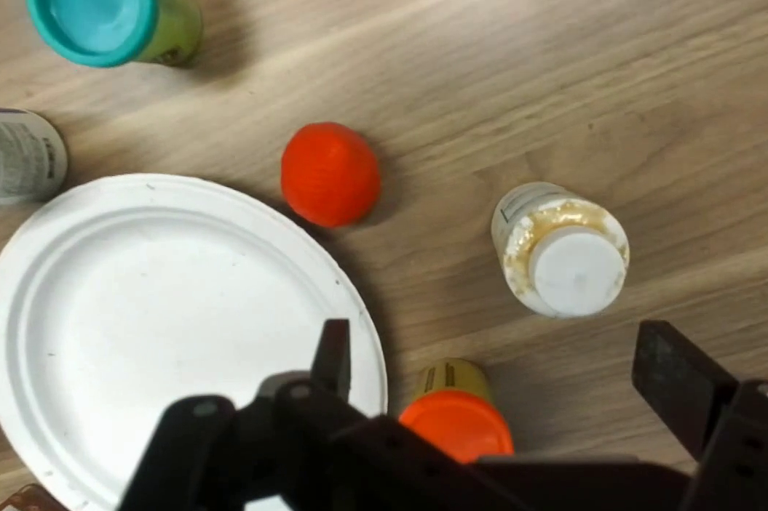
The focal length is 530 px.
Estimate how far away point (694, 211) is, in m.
0.24
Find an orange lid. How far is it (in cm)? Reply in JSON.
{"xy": [451, 416], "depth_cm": 21.8}
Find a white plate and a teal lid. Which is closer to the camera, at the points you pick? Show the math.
White plate: pixel (163, 291), depth ≈ 28.3 cm
Teal lid: pixel (98, 31), depth ≈ 20.3 cm
Compare the depths: 20.3 < 28.3
Closer: teal lid
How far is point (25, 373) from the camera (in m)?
0.29
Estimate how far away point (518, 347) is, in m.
0.27
